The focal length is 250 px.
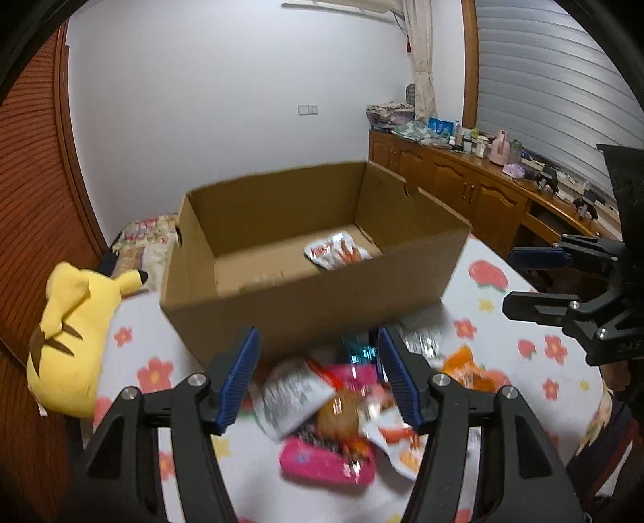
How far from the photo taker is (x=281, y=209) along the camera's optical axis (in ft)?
1.293

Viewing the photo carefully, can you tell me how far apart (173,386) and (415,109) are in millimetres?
2274

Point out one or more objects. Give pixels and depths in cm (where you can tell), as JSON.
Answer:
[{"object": "wooden sideboard", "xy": [483, 197], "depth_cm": 117.1}, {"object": "yellow plush toy", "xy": [69, 334]}, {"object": "open cardboard box", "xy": [306, 298], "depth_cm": 19.5}]

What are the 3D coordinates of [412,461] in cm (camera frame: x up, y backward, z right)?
(-15.7, -14.3, 7.5)

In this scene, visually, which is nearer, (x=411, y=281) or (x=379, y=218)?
(x=411, y=281)

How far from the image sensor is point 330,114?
1825mm

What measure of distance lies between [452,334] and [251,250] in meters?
0.333

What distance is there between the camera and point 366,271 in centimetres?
20.3

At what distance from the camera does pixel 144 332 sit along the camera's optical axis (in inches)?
10.75

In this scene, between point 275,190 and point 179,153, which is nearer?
point 275,190

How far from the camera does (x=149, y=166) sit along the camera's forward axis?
148.1cm

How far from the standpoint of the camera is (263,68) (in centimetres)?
138.9

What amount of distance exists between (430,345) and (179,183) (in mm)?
2048

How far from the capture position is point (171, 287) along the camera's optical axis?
0.585 ft

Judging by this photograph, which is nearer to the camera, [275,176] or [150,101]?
[275,176]

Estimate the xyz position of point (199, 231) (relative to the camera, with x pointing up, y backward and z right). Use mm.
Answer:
(52, -335, -179)

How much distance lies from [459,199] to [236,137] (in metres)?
1.680

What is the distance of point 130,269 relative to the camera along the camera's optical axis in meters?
0.758
